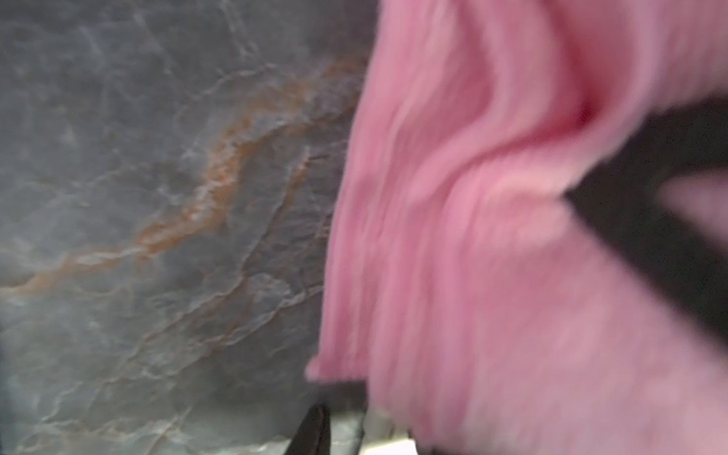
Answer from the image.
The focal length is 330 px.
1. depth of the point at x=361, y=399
I'd say 9.5 cm.
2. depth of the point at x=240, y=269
I'd say 7.9 cm.
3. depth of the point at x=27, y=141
I'd say 6.5 cm.
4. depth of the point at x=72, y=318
I'd say 7.5 cm.
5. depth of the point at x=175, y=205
I'd say 7.2 cm.
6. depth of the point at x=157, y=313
I'd say 7.8 cm.
